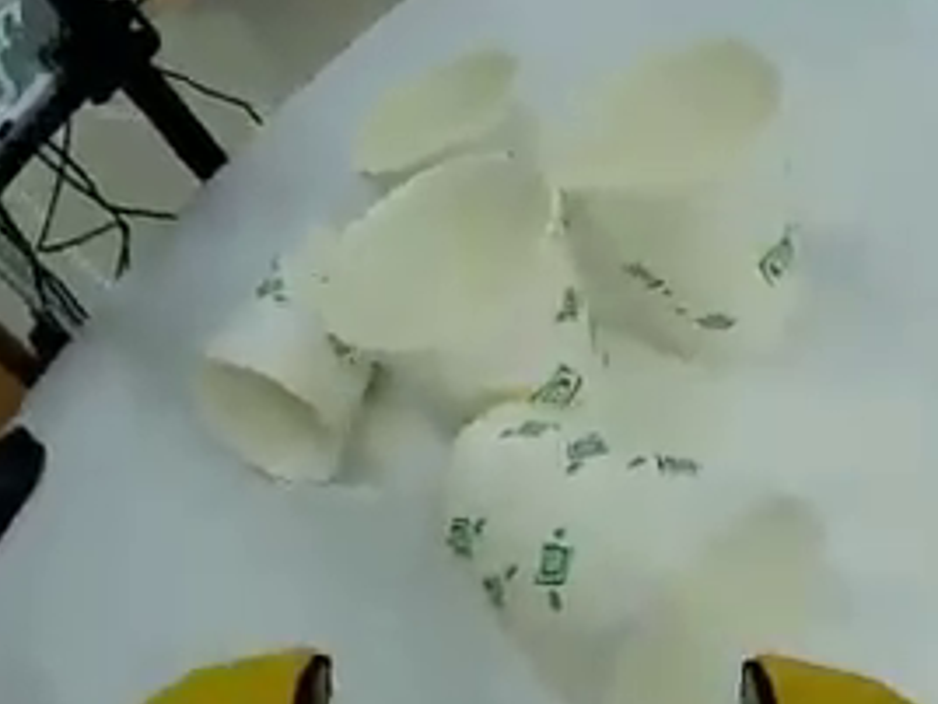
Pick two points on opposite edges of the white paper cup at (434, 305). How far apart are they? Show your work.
Physical span ≈ 6.5 cm
Opposite edges: (337, 336), (571, 264)
Span in the image = √((571 − 337)² + (336 − 264)²) = 245 px
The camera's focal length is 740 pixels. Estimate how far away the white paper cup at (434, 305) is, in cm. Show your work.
Distance from the camera = focal length × physical span / span in the image = 740 × 6.5 / 245 = 19.6 cm
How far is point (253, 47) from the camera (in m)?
3.659
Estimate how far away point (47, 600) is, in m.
0.301
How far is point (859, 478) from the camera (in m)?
0.192
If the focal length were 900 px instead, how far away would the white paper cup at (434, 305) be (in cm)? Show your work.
Distance from the camera = focal length × physical span / span in the image = 900 × 6.5 / 245 = 23.9 cm
